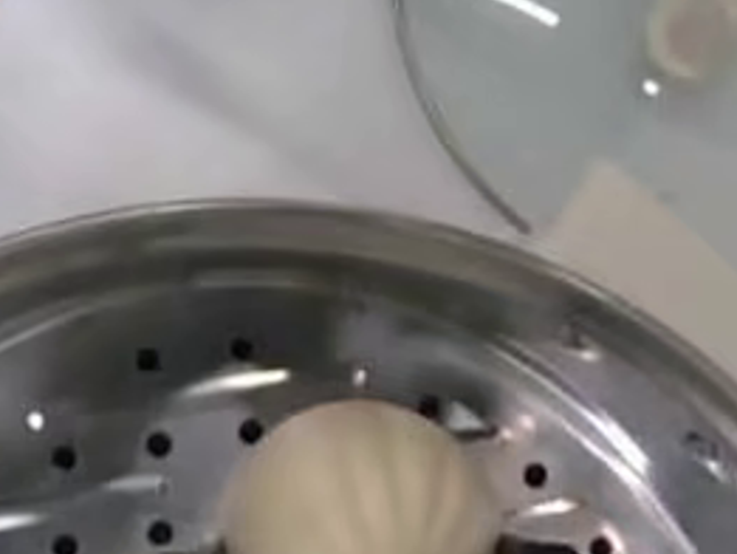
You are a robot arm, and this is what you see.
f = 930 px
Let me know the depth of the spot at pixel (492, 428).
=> 267 millimeters
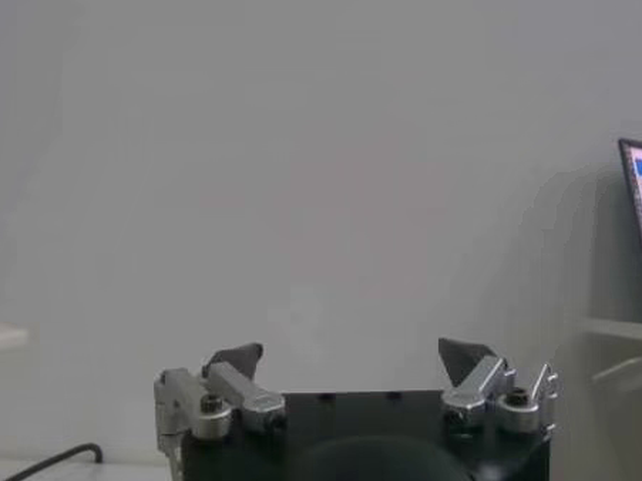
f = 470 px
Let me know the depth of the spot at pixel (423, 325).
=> 589 millimeters
